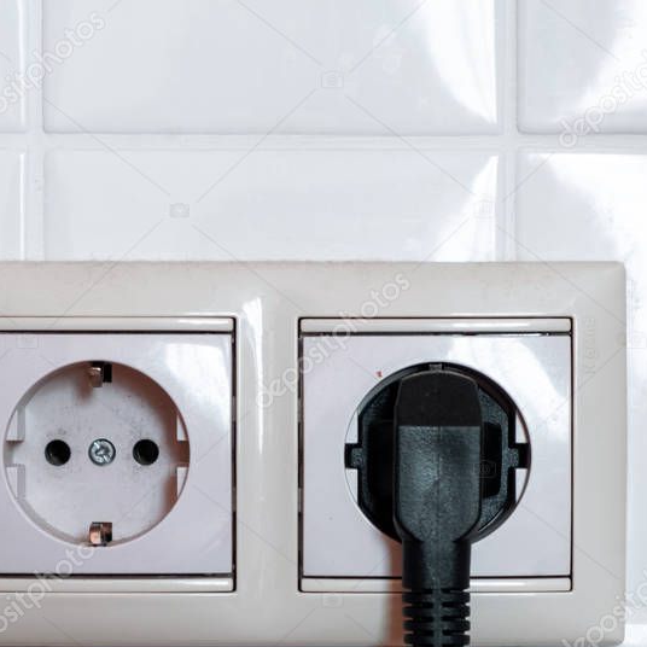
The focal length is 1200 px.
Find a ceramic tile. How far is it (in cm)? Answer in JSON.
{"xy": [272, 205], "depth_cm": 25.7}
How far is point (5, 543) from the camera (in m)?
0.251
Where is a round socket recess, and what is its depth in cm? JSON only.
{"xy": [97, 453], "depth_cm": 25.9}
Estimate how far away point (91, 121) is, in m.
0.257
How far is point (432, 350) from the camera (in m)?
0.250
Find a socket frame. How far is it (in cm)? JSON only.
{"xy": [256, 449], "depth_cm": 25.0}
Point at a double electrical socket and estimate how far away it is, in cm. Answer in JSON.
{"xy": [243, 450], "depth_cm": 25.0}
